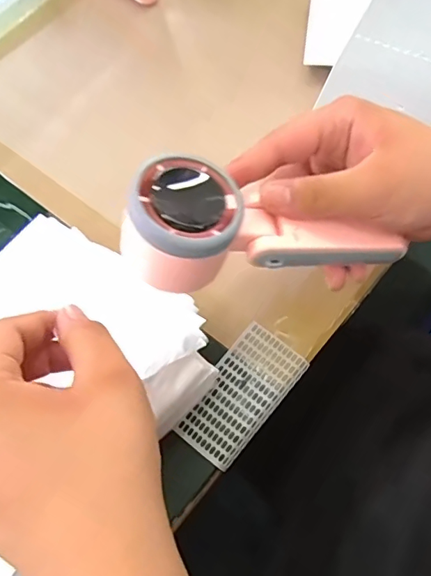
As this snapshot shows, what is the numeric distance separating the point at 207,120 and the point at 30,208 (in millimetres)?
165

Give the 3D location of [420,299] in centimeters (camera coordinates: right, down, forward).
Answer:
(32.5, 2.0, 74.8)

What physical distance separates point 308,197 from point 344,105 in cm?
5.7

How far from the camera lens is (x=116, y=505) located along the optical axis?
195 mm

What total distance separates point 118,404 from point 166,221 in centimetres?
8.8

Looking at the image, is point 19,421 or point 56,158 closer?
point 19,421

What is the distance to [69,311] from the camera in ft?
0.89

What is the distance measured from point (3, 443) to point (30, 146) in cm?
31.5

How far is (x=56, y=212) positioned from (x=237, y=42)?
0.755 feet

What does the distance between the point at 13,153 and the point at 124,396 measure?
0.30 metres

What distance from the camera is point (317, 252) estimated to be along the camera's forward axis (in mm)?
281

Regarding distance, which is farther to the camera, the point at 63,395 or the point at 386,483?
the point at 386,483

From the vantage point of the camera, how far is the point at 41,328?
26.1cm

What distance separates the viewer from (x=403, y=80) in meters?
0.42

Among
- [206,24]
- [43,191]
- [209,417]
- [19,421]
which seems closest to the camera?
[19,421]

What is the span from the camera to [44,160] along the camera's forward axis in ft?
1.45

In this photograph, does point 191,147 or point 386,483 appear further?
point 191,147

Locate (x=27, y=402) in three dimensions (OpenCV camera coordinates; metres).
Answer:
(-0.075, 0.047, 0.205)

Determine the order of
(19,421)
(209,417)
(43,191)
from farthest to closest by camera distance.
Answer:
(43,191), (209,417), (19,421)

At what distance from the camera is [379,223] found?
0.28 m

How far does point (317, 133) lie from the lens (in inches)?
10.84

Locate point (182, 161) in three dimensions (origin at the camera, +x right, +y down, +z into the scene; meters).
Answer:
(-0.016, -0.063, 0.262)

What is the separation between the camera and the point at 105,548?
0.19 metres
